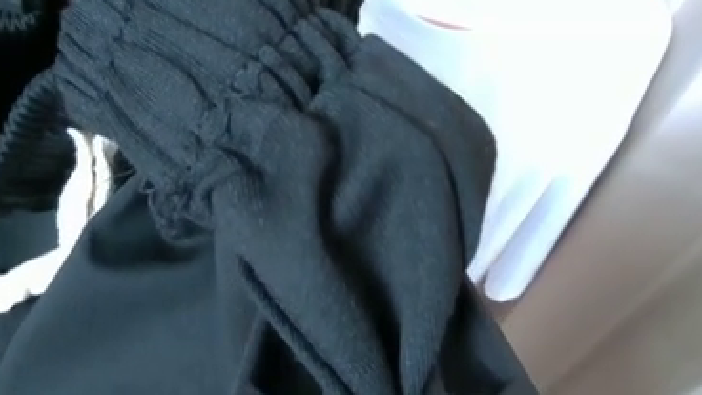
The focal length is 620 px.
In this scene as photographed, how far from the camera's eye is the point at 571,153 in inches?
23.07

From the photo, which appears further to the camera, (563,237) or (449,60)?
(563,237)

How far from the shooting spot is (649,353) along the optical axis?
67.2 centimetres

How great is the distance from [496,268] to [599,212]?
0.444 ft

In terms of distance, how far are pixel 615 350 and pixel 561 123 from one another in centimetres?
33.0

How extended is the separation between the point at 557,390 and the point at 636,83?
0.48 meters

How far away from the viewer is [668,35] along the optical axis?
19.77 inches

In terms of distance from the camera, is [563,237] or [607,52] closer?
[607,52]

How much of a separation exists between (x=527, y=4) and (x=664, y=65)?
133mm

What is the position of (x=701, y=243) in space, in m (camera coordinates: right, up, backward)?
(0.344, -0.046, -0.623)

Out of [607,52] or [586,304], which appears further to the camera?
[586,304]

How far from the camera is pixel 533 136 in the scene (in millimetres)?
579

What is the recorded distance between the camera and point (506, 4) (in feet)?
1.61

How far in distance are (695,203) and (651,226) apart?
0.04 metres

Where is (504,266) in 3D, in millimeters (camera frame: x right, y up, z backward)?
(169, -77, -691)

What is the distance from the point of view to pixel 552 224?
2.076 ft

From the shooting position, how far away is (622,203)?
600 millimetres

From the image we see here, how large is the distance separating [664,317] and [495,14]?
0.39 meters

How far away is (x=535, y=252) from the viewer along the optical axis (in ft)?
2.16

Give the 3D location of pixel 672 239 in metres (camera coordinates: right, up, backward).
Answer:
(0.319, -0.043, -0.629)

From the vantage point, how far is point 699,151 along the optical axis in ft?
1.79
